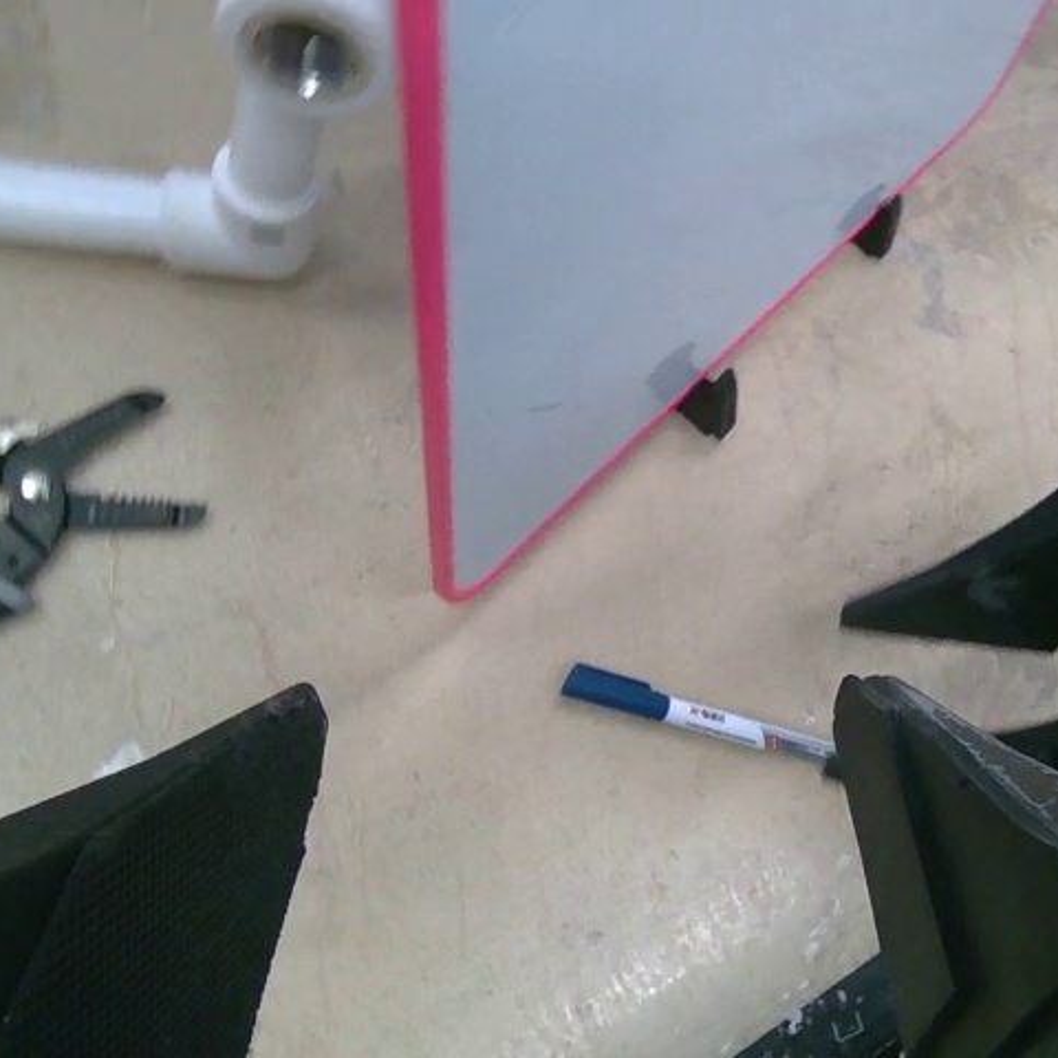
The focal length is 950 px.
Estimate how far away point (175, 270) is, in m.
0.338
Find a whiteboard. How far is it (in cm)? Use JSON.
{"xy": [662, 144], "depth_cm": 22.6}
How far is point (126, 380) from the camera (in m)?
0.322
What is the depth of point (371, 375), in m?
0.359
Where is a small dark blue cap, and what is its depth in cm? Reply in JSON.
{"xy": [589, 684], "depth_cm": 35.4}
